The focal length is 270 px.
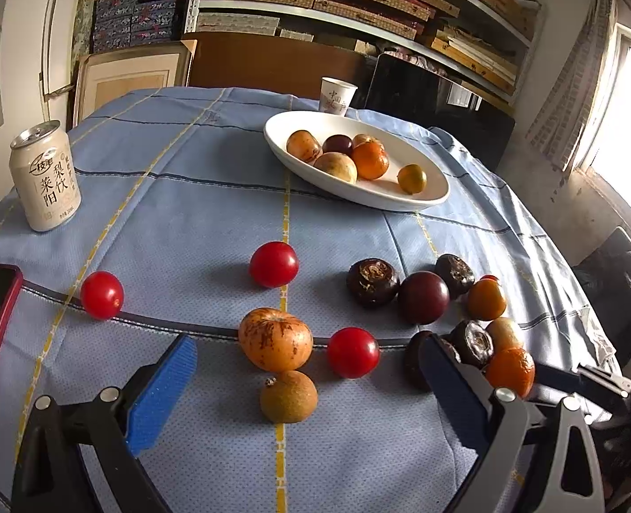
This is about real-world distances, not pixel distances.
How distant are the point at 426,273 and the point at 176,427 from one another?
0.627 ft

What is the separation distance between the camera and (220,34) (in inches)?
35.27

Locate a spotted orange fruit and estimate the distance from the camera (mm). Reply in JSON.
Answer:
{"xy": [276, 340], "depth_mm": 127}

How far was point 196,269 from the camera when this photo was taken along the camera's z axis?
183mm

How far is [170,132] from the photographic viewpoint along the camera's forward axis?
324 mm

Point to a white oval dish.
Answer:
[400,197]

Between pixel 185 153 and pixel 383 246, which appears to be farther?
pixel 185 153

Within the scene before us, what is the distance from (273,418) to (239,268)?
110 millimetres

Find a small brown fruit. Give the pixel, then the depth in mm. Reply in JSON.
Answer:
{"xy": [288, 396], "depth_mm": 117}

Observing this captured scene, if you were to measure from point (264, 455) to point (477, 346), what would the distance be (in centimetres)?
16.0

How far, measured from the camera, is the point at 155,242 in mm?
189

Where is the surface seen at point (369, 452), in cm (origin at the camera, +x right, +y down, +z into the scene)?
(3.0, 10.6, 12.0)

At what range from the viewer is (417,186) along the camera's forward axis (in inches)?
12.40

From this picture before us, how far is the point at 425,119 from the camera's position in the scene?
3.964ft

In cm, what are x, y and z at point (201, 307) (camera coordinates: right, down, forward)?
(-7.3, 3.2, 16.3)

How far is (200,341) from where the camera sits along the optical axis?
147 millimetres

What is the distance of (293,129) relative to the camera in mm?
360

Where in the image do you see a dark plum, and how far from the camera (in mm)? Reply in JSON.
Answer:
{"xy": [423, 298], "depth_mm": 181}

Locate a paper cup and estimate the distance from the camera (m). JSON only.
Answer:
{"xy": [338, 95], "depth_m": 0.460}

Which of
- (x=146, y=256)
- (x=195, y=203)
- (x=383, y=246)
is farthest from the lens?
(x=383, y=246)

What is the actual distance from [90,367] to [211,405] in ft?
0.26

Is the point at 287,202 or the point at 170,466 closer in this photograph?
the point at 170,466

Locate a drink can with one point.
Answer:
[44, 177]
